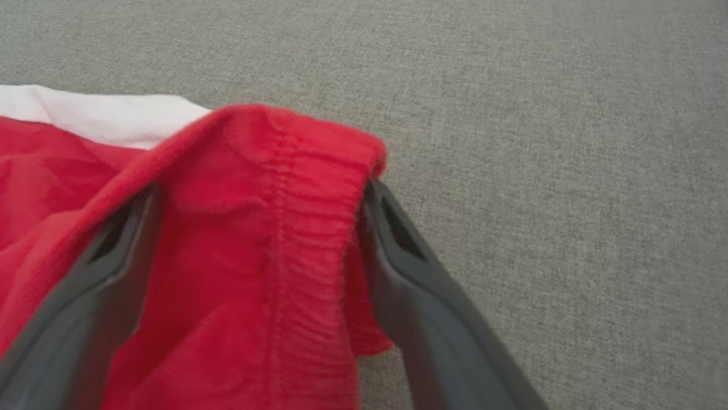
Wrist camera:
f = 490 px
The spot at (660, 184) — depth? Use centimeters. The depth is 18.5 centimeters.
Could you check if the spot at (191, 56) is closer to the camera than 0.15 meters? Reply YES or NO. NO
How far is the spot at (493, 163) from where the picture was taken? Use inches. Looks like 7.4 inches.
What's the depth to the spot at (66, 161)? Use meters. 0.160 meters from the camera.
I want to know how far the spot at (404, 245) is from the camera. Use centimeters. Somewhere near 9.5 centimeters.
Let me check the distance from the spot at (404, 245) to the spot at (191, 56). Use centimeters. About 17.9 centimeters, straight-line.
